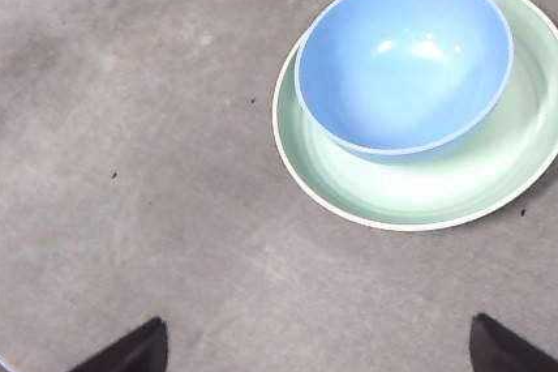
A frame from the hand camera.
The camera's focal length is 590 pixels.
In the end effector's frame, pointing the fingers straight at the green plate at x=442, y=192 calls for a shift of 8.2 cm right and 6.7 cm down.
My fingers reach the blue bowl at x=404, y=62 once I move 6.5 cm right, 0.5 cm up and 34.4 cm forward.
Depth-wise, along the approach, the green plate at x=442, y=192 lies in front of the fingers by 25.7 cm.
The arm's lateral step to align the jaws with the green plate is 8.2 cm right.
